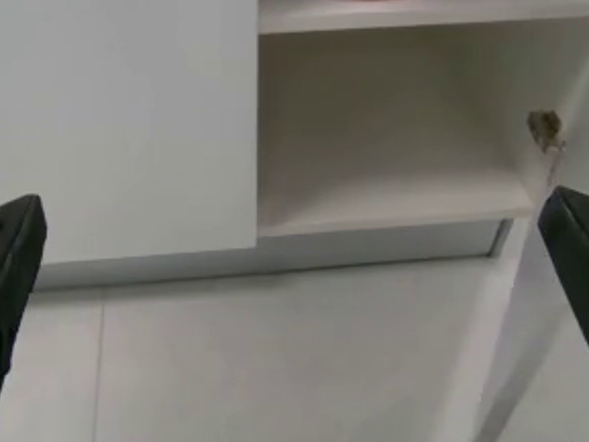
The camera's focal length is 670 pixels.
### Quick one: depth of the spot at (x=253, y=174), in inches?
30.3 in from the camera.

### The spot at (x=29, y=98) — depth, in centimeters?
The spot at (x=29, y=98) sits about 65.5 cm away.

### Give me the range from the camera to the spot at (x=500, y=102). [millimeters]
Looks like 956 mm.

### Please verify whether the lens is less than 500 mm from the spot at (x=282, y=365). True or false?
False.

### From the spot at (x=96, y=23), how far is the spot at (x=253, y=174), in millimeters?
My estimate is 243 mm.

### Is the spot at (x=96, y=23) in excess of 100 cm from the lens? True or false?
False.

